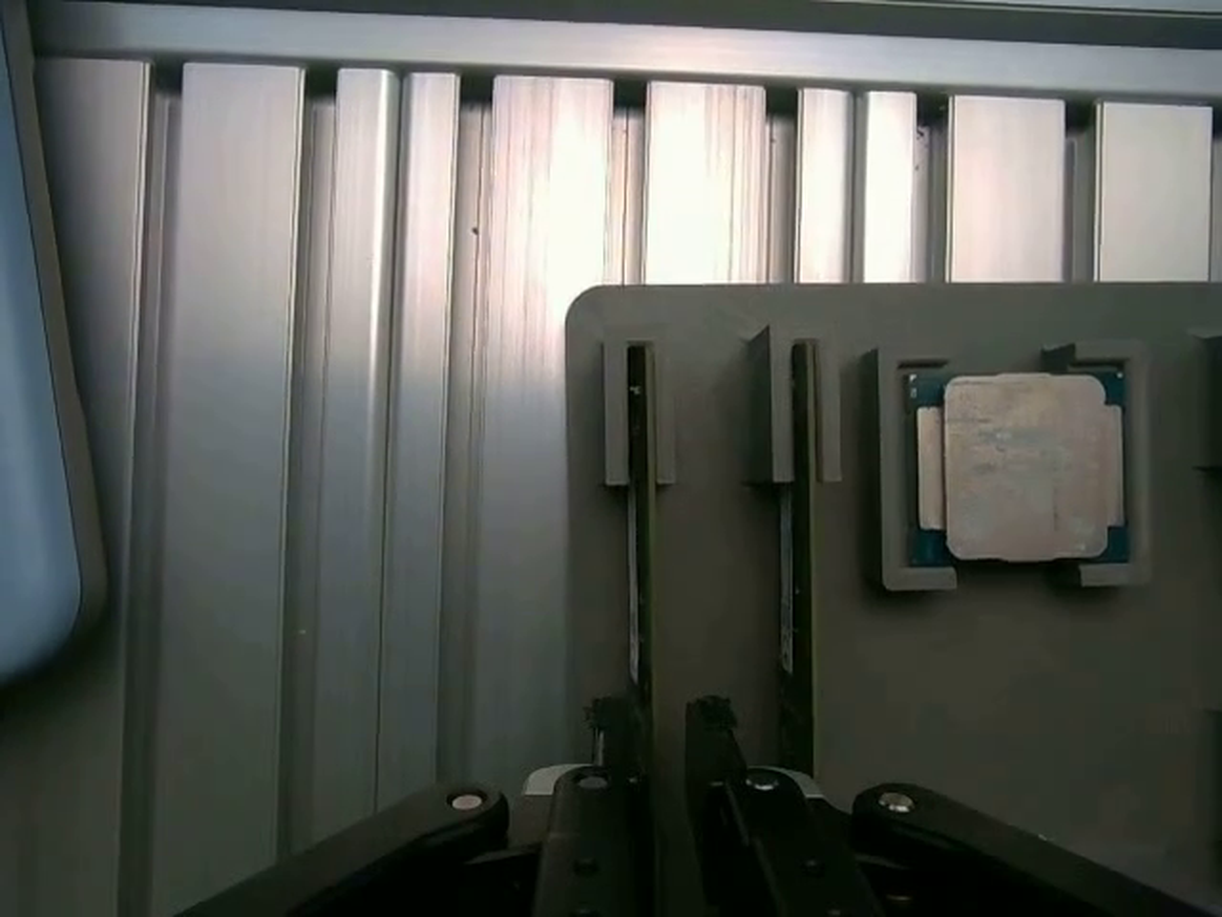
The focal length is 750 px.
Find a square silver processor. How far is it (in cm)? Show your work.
Pixel: (1028, 438)
Endpoints: (1032, 375), (1032, 560)
Span in the image = 560 - 375 = 185 px
True span ≈ 4.3 cm
Depth = focal length * true span / span in the image = 750 * 4.3 / 185 = 17.4 cm
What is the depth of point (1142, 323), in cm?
19.0
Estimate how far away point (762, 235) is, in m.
0.197
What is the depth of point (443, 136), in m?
0.196
